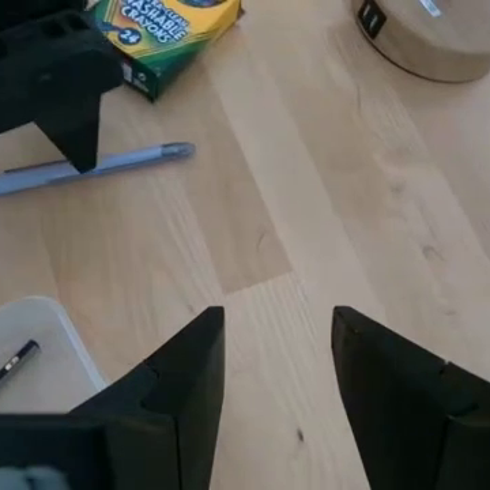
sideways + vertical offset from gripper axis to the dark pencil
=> Left: 12.4 centimeters and down: 8.1 centimeters
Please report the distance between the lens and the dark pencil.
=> 23.7 centimeters
